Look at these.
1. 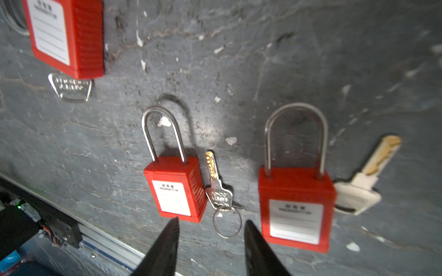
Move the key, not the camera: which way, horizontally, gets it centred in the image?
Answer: left
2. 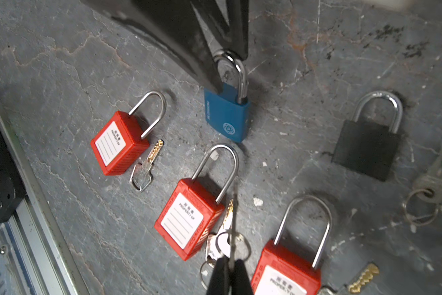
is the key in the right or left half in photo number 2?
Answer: left
